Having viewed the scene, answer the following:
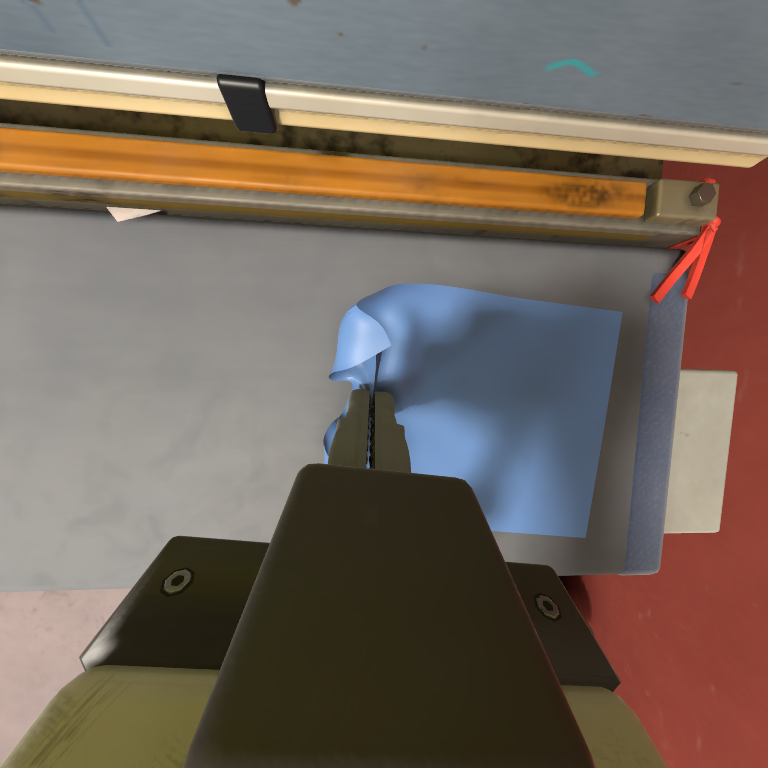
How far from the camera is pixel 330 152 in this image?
0.513ft

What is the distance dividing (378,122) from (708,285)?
87.1 centimetres

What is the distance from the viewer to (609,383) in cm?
19.0

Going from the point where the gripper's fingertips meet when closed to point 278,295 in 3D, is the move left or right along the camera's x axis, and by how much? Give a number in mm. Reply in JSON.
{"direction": "left", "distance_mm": 57}

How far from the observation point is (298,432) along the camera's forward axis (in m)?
0.177

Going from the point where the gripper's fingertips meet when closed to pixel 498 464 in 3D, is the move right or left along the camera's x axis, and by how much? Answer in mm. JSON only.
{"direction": "right", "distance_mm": 86}

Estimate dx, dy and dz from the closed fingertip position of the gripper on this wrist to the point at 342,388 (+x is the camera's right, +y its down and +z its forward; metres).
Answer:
(-0.019, -0.009, 0.009)

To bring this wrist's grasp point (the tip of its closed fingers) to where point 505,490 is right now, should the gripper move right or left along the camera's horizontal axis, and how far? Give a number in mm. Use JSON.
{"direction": "right", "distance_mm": 92}

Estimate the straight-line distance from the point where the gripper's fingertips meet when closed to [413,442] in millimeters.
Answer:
39

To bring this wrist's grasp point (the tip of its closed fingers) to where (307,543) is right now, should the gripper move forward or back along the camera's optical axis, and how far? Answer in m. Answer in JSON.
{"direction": "back", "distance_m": 0.134}

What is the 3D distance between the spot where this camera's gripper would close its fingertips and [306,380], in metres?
0.044

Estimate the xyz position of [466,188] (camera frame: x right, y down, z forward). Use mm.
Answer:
(47, -111, 157)

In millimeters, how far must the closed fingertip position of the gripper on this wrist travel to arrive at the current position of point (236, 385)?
85

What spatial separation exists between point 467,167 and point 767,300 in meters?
0.756

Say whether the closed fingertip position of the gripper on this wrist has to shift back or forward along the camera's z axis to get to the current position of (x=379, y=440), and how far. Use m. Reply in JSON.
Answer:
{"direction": "back", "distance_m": 0.052}

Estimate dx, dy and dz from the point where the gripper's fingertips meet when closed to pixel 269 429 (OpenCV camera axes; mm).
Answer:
(-65, 17, 8)

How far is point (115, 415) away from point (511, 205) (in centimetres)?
26.7

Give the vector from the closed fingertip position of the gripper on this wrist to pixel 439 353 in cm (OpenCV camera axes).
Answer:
(4.4, -3.1, 1.1)

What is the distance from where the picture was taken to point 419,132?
112 mm

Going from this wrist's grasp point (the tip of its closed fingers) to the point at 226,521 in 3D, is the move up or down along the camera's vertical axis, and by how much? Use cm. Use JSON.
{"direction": "down", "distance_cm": 7.7}
